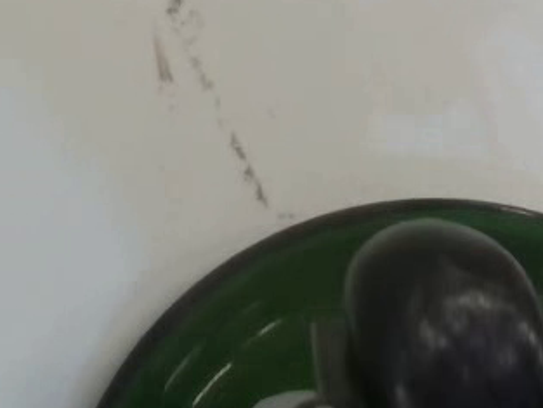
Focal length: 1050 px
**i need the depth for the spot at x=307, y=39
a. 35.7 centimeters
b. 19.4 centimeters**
a. 35.7 centimeters

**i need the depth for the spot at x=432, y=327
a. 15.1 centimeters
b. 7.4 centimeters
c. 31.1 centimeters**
a. 15.1 centimeters

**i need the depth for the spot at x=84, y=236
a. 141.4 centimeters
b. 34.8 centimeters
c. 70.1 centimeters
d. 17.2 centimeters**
b. 34.8 centimeters

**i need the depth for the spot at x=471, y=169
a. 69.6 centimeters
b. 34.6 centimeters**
b. 34.6 centimeters

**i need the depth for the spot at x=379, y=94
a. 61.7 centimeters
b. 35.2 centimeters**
b. 35.2 centimeters

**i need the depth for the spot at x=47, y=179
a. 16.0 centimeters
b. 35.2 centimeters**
b. 35.2 centimeters

